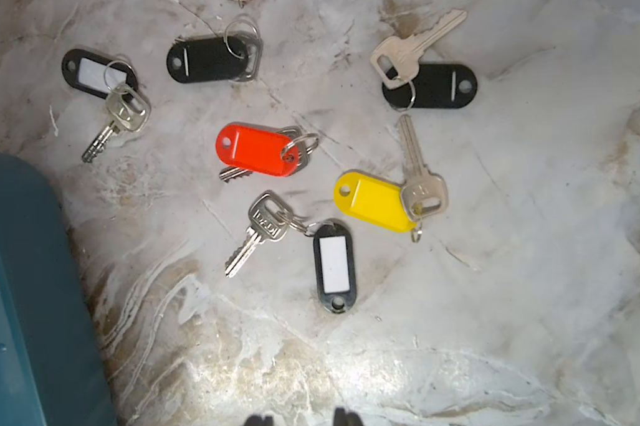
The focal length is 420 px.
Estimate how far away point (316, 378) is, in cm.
24.6
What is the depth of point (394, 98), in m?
0.224
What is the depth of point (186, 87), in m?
0.244
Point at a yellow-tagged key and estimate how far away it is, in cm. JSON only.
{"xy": [364, 195], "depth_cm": 23.1}
